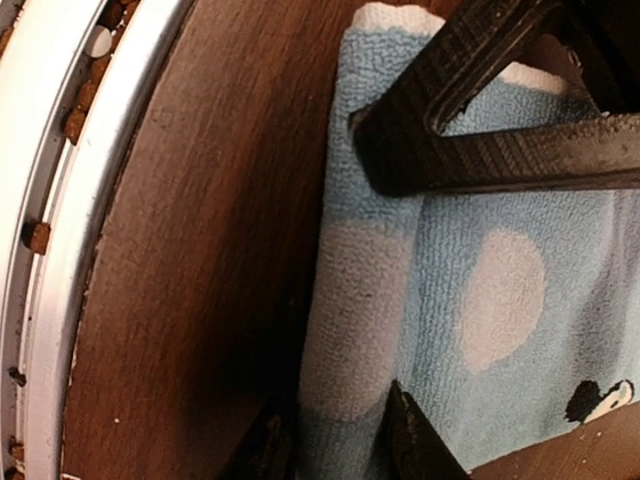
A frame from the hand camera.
> Where's the light blue towel at pixel x=526, y=313 relative to the claw, left or right?
Right, as far as I can tell.
> How far forward of the tool tip is the light blue towel at pixel x=526, y=313, along the tool axis, in m?
Looks like 0.026 metres.
> Give the up/down error between the gripper's forward axis and the light blue towel at pixel x=526, y=313, measured in the wrist camera view. In m, please.
About 0.010 metres up.
